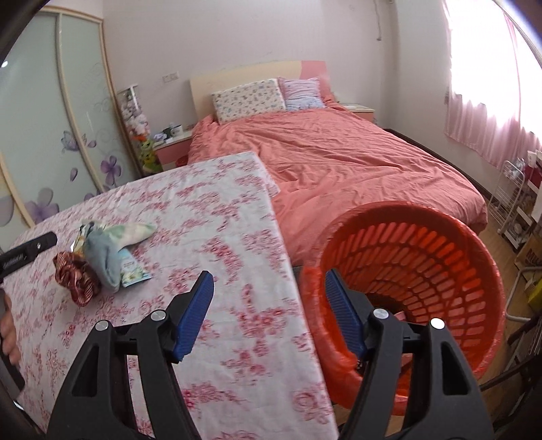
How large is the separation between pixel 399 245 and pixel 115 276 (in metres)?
0.402

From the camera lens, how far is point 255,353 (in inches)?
5.54

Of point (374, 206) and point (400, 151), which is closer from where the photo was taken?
point (374, 206)

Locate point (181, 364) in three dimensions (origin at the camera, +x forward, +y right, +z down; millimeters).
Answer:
(134, -75, 120)

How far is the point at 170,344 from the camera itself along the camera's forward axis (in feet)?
0.202

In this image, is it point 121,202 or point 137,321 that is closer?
point 137,321

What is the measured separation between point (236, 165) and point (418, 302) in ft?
1.488

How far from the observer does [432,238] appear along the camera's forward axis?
0.836 ft

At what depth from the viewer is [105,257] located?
179mm

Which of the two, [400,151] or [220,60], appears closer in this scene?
[400,151]

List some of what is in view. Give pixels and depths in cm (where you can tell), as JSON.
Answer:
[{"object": "orange basket", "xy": [440, 250], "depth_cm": 24.8}, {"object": "scrunchie", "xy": [76, 278]}, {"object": "cloth", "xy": [108, 250], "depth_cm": 18.7}, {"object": "coral cover", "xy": [339, 159], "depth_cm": 95.6}, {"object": "white wire rack", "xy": [512, 202]}]

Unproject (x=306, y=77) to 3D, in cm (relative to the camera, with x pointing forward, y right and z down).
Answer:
(182.3, 38.8, -152.4)

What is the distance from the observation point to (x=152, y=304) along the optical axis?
0.181m

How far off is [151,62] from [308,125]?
5.771 ft

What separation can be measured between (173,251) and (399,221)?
0.320 meters

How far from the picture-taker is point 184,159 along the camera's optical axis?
1786 mm

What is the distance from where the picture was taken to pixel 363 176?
2.577ft

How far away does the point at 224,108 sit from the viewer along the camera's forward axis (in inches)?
67.08
